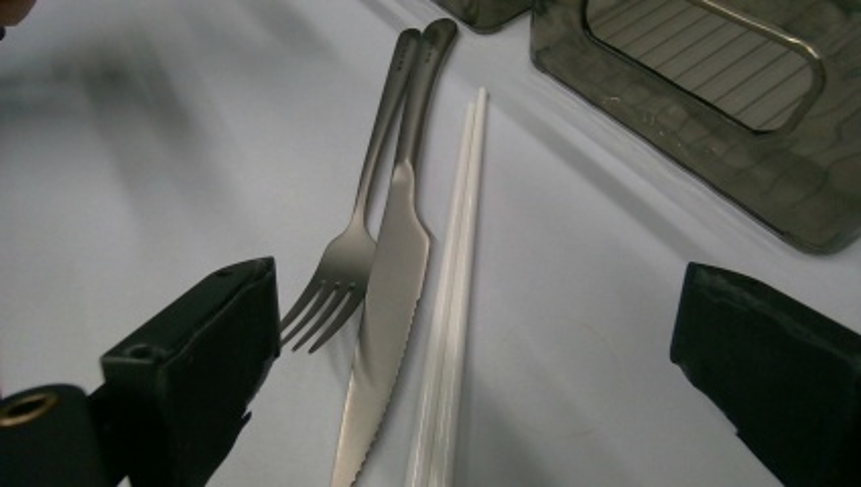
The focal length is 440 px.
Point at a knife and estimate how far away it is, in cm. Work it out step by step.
Location: (399, 268)
Edge pixels: (377, 249), (425, 259)
Size in the image = sqrt((425 - 377)^2 + (259 - 249)^2) = 49 px
Actual size ≈ 1.9 cm
Distance = focal length * actual size / size in the image = 440 * 1.9 / 49 = 17.1 cm
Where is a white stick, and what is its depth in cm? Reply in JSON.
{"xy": [429, 400], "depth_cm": 14.3}
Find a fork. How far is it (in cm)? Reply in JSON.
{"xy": [334, 293], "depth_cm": 16.7}
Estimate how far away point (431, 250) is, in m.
0.17
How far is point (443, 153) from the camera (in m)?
0.20
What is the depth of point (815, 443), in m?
0.06
